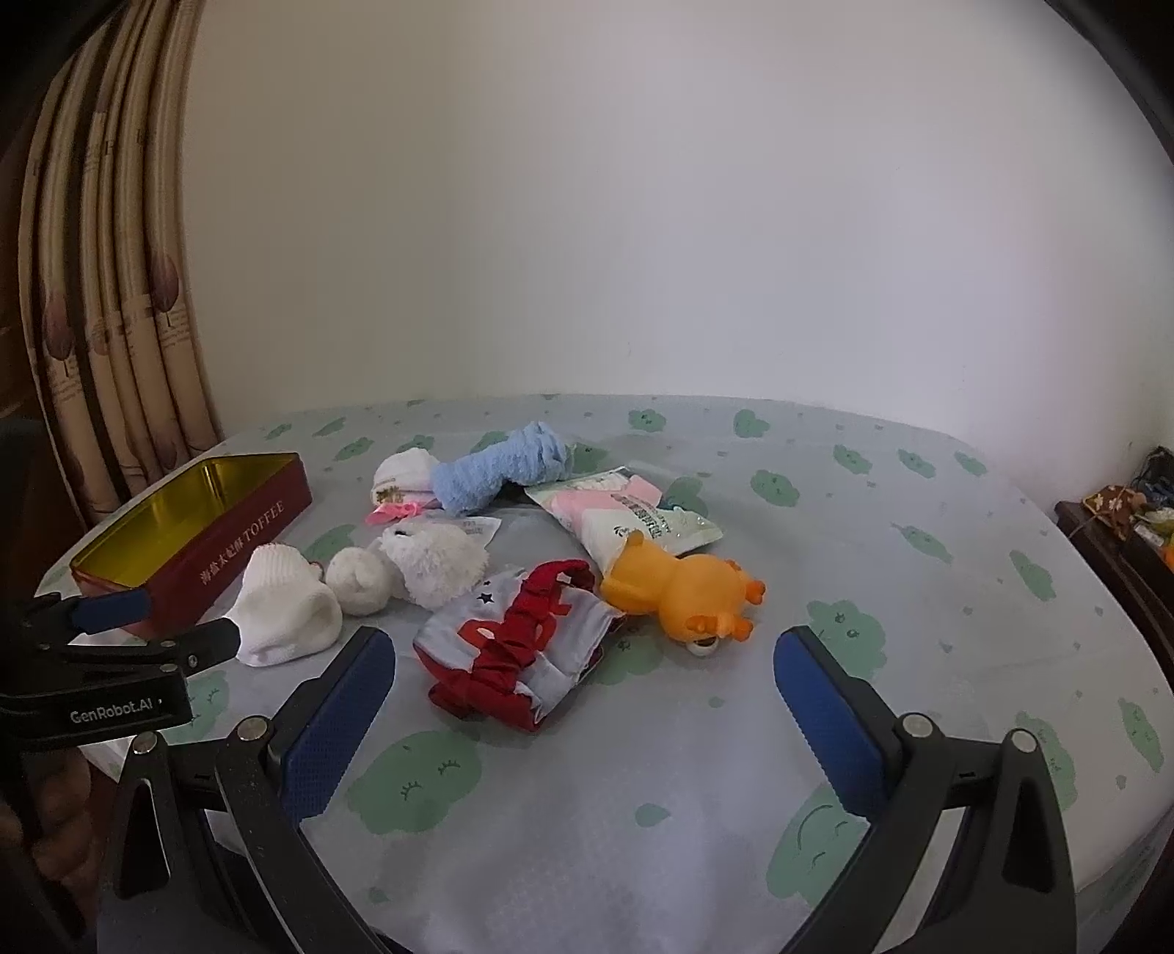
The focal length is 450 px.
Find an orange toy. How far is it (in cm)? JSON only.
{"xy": [698, 594], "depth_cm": 21.3}
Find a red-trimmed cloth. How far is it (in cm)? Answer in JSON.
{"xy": [507, 650], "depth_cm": 17.9}
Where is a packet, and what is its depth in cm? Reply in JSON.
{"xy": [601, 508], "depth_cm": 30.7}
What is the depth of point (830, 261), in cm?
45.7
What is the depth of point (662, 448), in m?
0.466
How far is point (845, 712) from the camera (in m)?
0.070
